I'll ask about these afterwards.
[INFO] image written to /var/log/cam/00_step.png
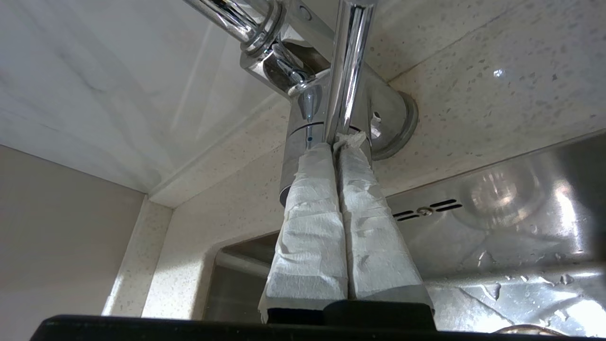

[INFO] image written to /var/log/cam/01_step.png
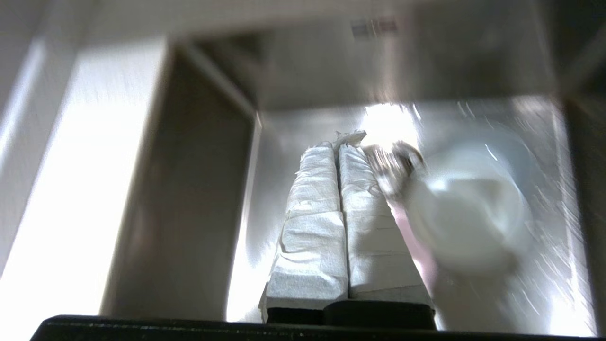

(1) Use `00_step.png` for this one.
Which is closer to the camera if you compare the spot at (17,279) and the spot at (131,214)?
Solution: spot at (17,279)
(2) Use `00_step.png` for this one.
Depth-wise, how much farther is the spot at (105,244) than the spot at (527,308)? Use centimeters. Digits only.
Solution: 15.6
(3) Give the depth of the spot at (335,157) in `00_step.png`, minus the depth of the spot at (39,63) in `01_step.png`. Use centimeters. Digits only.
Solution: -26.7
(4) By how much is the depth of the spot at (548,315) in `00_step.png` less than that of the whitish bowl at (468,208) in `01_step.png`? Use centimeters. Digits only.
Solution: 10.0
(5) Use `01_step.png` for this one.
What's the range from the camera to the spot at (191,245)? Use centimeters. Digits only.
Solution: 40.3
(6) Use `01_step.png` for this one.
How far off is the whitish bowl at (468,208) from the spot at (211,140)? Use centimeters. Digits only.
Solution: 34.9
